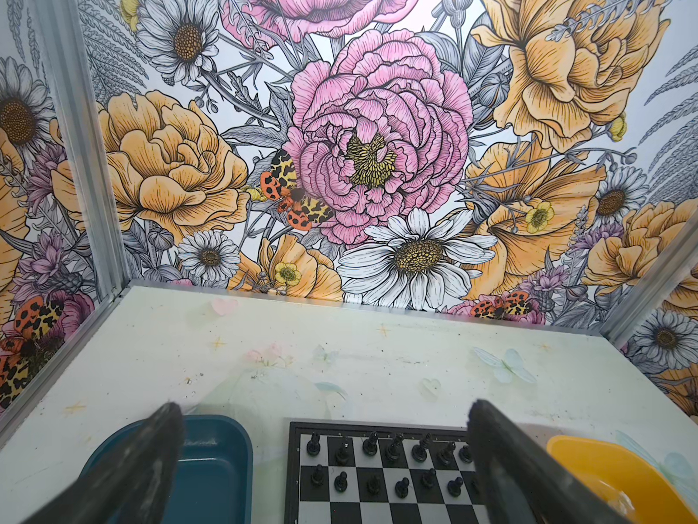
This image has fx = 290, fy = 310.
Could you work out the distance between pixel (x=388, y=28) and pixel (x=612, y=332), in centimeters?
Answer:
Roughly 88.2 centimeters in a straight line.
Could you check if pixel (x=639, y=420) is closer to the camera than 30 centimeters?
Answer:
no
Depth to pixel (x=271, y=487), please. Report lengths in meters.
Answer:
0.364 meters, roughly.
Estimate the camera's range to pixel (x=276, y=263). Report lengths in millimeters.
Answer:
638 millimeters, roughly.
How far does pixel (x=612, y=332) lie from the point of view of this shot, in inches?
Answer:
That's 32.4 inches.
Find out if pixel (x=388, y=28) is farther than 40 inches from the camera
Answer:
no
